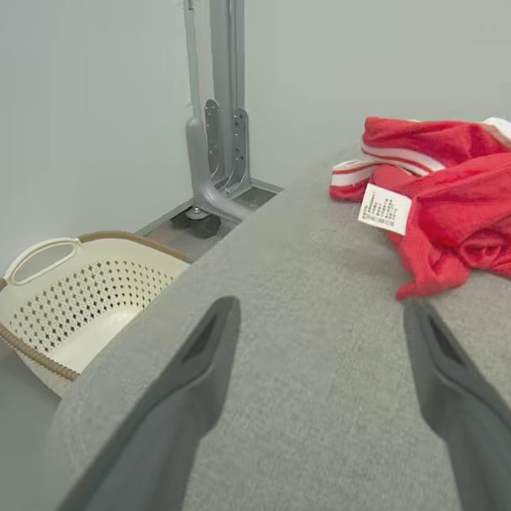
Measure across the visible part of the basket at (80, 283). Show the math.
Actual size ≈ 24.9 cm
Edge pixels: (15, 350), (130, 233)
Size in pixels = sqrt((130 - 15)^2 + (350 - 233)^2) = 164 px
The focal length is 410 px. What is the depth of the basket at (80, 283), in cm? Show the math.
Depth = focal length * actual size / size in pixels = 410 * 24.9 / 164 = 62.2 cm
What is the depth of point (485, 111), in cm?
70.7
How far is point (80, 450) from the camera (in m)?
0.209
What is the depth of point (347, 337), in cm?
24.2
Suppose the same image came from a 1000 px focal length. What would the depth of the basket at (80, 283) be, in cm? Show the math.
Depth = focal length * actual size / size in pixels = 1000 * 24.9 / 164 = 151.8 cm
